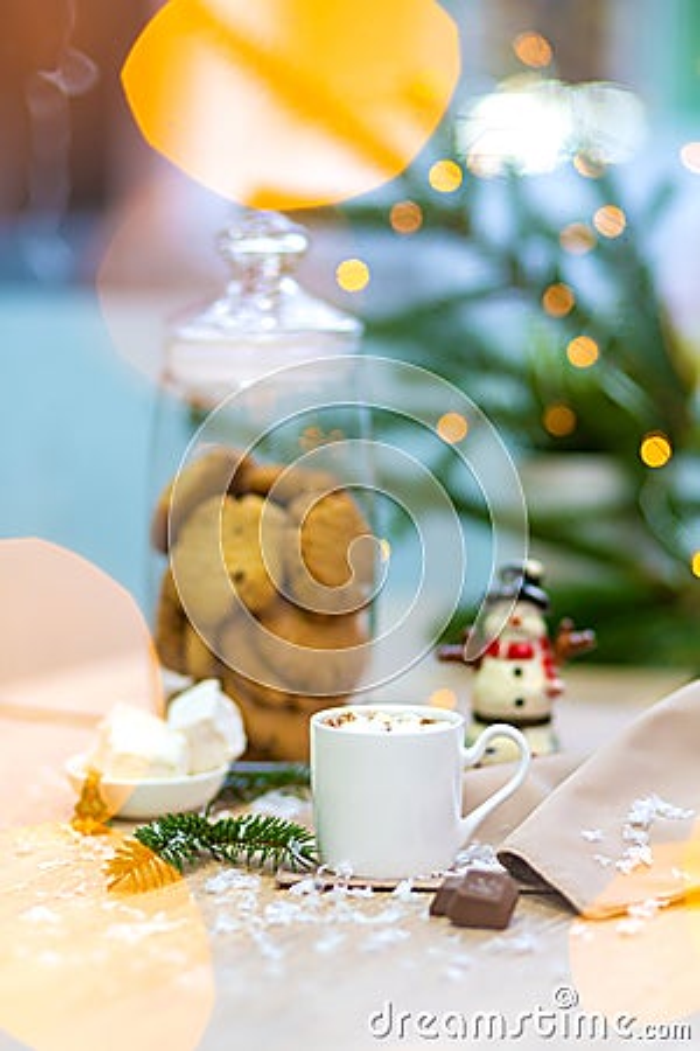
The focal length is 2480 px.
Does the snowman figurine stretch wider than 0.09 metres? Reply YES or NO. NO.
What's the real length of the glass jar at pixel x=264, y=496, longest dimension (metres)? 0.248 metres.
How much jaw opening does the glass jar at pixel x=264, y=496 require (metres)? 0.096 metres.
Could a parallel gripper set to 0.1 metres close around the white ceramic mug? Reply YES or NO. YES.
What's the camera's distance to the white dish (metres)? 1.053 metres.
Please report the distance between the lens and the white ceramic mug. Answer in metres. 0.958 metres.
